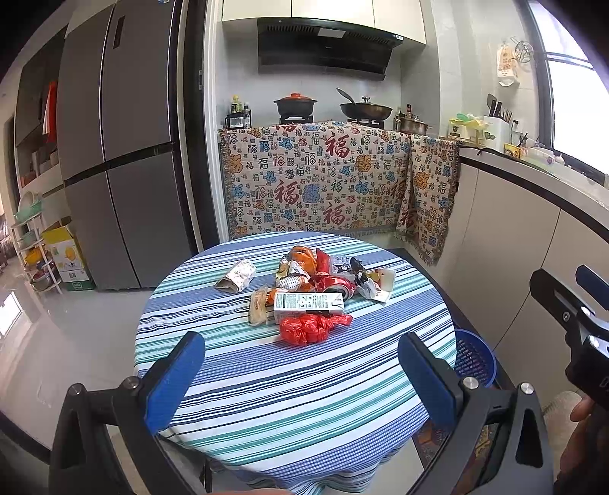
Question: What's the 3D distance the round table at <236, 385> to the red plastic bag at <310, 328>?
[A] 14.3 cm
[B] 51.1 cm
[C] 7.6 cm
[D] 27.0 cm
Answer: A

Question: What's the 3D distance the crushed red can at <337, 286> to the surface at <286, 96>?
[A] 144.8 cm
[B] 300.8 cm
[C] 69.7 cm
Answer: A

Question: What's the 3D distance the patterned white packet at <237, 275> to the white carton at <308, 304>?
[A] 17.1 cm
[B] 37.2 cm
[C] 80.8 cm
Answer: A

Question: What's the 3D distance the surface at <340, 121> to the surface at <271, 423>?
[A] 171.1 cm
[B] 77.8 cm
[C] 35.4 cm
Answer: A

Question: What's the 3D distance the surface at <168, 326> to the surface at <313, 334>?
[A] 49.9 cm
[B] 14.3 cm
[C] 26.7 cm
Answer: C

